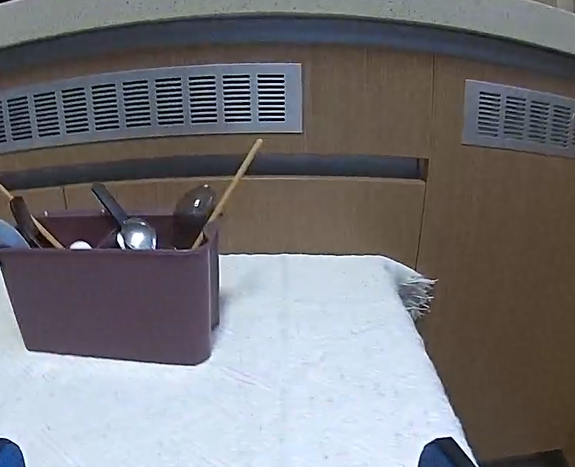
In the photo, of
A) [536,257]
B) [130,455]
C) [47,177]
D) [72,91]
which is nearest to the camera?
[130,455]

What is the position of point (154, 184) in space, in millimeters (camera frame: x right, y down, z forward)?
(-155, -60, 540)

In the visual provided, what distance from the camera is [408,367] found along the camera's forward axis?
37.4 cm

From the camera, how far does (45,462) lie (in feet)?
0.843

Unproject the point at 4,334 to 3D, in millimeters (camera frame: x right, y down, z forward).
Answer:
(-275, 93, 391)

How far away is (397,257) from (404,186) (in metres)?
0.092

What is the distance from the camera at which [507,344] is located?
2.130ft

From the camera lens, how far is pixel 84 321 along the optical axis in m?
0.355

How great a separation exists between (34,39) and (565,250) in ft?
2.396

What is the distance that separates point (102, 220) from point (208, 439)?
0.219 m

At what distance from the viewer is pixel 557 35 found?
18.14 inches

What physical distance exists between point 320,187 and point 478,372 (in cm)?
38.7

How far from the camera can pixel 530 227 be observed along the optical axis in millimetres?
580

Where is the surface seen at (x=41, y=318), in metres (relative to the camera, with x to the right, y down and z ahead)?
(-0.209, 0.069, 0.357)

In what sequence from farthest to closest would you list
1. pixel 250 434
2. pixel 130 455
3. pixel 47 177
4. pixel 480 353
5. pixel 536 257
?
pixel 480 353 > pixel 536 257 > pixel 47 177 > pixel 250 434 > pixel 130 455

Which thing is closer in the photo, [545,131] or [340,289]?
[340,289]

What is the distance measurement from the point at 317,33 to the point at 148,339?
1.188 feet

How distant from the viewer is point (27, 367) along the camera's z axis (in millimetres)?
348

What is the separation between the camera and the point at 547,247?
1.941 ft

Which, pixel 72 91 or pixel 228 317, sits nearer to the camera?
pixel 228 317

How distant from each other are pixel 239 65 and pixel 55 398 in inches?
15.02

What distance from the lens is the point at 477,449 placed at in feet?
2.421

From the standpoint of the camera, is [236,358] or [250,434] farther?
[236,358]
